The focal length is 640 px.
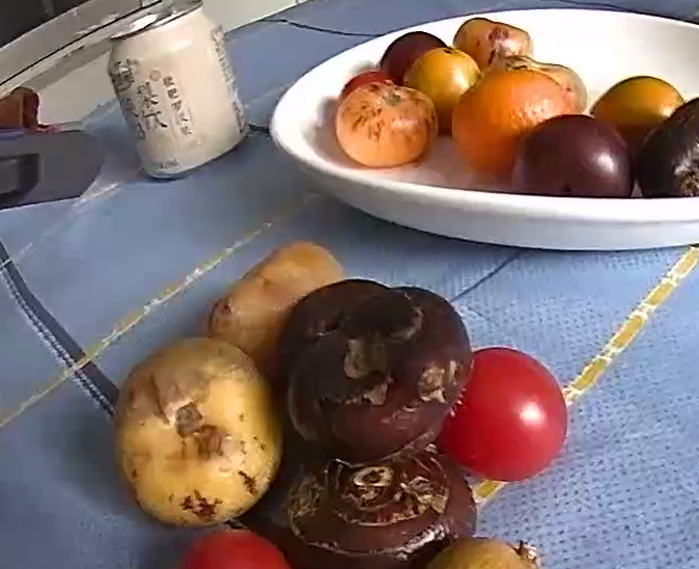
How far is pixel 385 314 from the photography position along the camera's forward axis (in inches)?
5.33

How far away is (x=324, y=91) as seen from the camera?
1.046 ft

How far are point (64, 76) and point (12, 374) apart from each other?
1.218 meters

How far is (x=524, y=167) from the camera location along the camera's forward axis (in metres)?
0.202

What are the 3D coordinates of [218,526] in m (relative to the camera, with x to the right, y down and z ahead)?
(-0.035, 0.059, 0.152)

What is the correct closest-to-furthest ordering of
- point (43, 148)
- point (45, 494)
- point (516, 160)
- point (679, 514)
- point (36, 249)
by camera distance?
point (679, 514)
point (43, 148)
point (45, 494)
point (516, 160)
point (36, 249)

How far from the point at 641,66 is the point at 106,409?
1.041 feet

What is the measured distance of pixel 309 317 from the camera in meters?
0.151

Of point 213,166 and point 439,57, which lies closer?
point 439,57

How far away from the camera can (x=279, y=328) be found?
167mm

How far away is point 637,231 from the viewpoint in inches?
6.65

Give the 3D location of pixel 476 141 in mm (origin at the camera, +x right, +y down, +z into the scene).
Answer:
(44, -54, 230)

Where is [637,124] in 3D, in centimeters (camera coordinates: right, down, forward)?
(9.7, -6.1, 20.6)

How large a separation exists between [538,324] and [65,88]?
4.408 feet

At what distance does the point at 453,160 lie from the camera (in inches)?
10.36

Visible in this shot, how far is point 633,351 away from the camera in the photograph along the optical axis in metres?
0.169

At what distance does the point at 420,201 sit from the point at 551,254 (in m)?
0.052

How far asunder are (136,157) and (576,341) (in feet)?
1.078

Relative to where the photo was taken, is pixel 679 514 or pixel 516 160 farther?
pixel 516 160

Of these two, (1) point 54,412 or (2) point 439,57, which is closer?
(1) point 54,412

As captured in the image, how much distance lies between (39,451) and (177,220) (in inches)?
5.48

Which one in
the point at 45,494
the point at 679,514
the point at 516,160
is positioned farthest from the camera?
the point at 516,160

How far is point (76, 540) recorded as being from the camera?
0.535 ft
